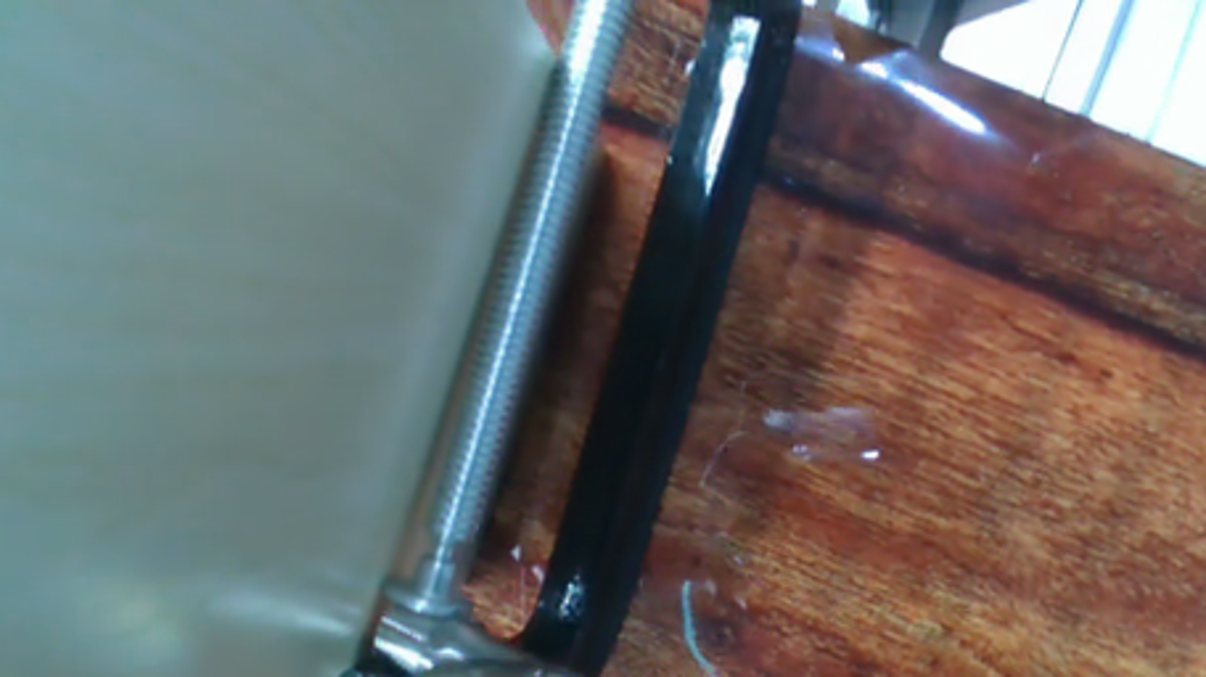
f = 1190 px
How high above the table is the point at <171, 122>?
~11.7 in
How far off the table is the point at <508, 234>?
~4.9 in
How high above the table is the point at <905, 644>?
~0.0 in
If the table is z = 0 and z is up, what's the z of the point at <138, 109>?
~12.0 in
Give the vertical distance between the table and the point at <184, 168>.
~11.4 in
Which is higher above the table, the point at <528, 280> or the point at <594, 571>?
the point at <528, 280>
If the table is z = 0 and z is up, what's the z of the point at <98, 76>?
~12.3 in
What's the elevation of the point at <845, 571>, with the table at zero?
~0.0 in
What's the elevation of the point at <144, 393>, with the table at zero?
~11.2 in
